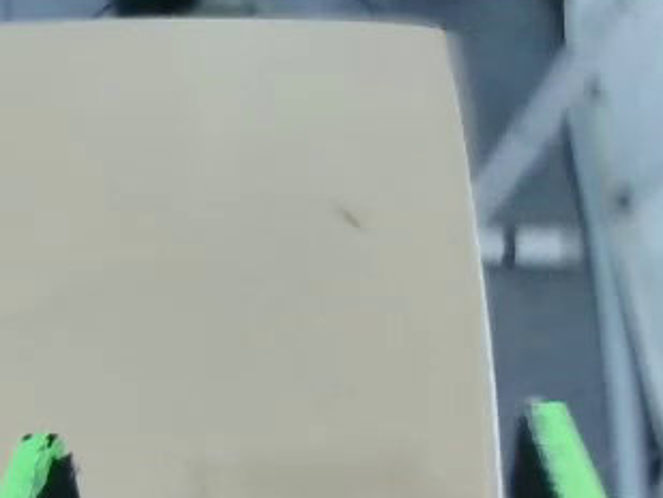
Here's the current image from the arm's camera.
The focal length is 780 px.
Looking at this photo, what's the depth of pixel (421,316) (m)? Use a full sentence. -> In this image, the depth of pixel (421,316) is roughly 0.450 metres.
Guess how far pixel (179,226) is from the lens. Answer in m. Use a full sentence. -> The z-distance from the camera to pixel (179,226) is 0.437 metres.
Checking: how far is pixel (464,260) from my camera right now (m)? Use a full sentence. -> Pixel (464,260) has a depth from the camera of 0.469 metres.
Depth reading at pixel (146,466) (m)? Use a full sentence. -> In this image, the depth of pixel (146,466) is roughly 0.382 metres.
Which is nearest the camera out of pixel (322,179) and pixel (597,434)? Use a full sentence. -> From the camera's viewpoint, the closer of pixel (322,179) and pixel (597,434) is pixel (322,179).
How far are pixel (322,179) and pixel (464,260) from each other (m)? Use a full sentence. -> The Euclidean distance from pixel (322,179) to pixel (464,260) measures 0.100 metres.
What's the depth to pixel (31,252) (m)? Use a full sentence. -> The range from the camera to pixel (31,252) is 0.410 metres.
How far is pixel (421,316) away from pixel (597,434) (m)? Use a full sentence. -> The distance separating pixel (421,316) and pixel (597,434) is roughly 0.944 metres.
